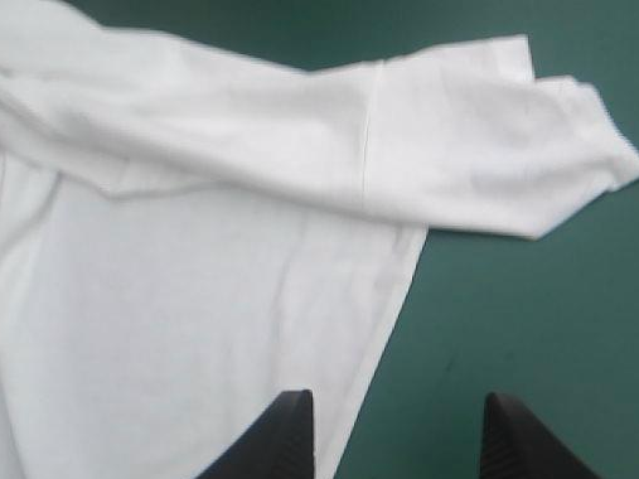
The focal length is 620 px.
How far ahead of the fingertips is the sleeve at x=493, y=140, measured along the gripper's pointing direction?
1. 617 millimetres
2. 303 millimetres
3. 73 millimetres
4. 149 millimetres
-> 2
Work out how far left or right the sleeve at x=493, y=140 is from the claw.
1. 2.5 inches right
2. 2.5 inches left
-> 1
